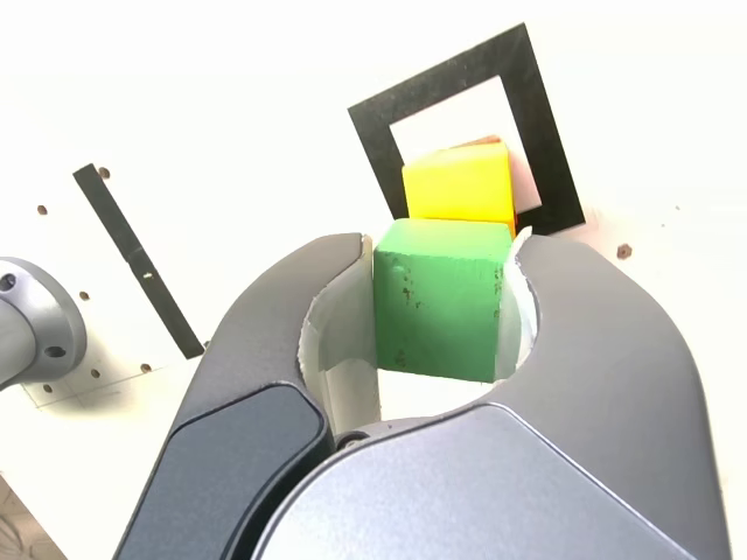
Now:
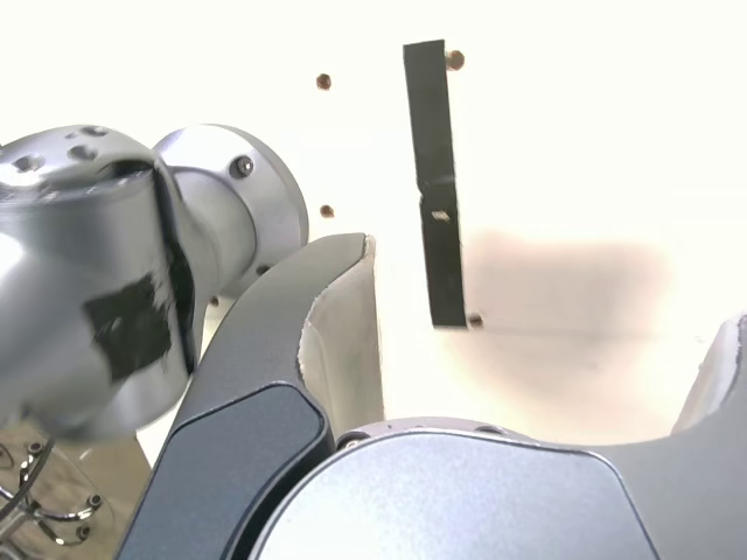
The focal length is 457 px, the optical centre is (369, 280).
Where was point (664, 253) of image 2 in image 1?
[285, 256]
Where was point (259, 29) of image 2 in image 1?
out of view
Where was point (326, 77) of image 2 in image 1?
[42, 207]
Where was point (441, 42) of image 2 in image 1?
[91, 165]
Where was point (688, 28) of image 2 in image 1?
[208, 115]
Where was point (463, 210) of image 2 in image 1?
[158, 267]
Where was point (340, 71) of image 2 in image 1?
[48, 200]
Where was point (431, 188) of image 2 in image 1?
[132, 259]
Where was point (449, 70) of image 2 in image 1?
[104, 179]
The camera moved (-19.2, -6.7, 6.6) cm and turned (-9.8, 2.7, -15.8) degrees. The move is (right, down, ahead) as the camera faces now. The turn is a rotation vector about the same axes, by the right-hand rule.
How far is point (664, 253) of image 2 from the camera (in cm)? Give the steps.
Same point in image 1: (285, 256)
Lens distortion: small
Corrected for the turn = (285, 256) rotated by (9.8, -2.7, 15.8) degrees = (281, 150)
Shift in x = 281 − 664 = -383 px
Pixels from centre = 281 − 369 = -88 px
Depth = (focal length × move right − pixels from centre × move ahead) / shift = (457 × (-19.2) − (-88) × 6.6) / (-383) = (-8774.4 − (-580.8)) / (-383) = -8193.6 / (-383) = 21.4 cm
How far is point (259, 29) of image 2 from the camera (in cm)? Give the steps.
Same point in image 1: out of view, so can't triangulate
Estimated depth ≈ 21.9 cm
